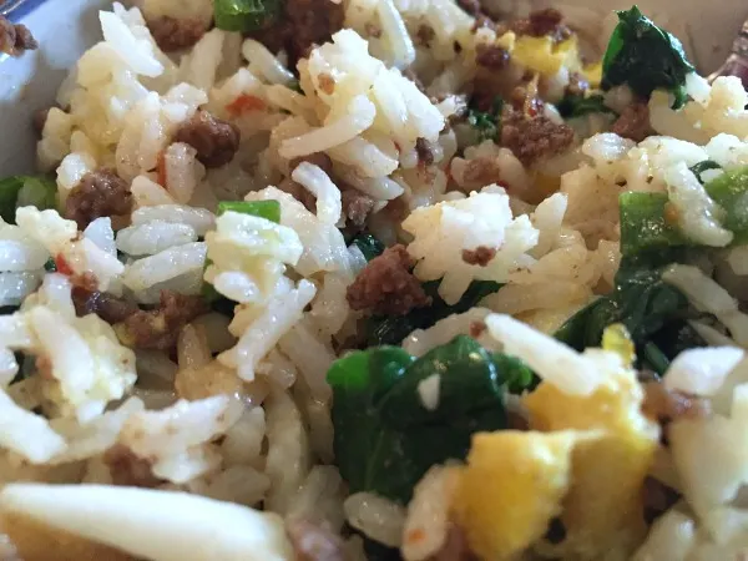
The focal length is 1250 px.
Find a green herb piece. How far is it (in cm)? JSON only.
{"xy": [403, 415], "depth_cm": 10.9}
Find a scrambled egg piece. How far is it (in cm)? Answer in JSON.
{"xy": [549, 55], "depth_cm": 15.7}
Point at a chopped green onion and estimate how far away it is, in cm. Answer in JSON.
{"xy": [253, 208], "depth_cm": 12.3}
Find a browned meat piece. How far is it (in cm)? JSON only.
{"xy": [160, 322], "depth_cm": 12.2}
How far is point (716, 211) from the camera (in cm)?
11.9
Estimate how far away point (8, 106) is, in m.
0.14
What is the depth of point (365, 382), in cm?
11.2
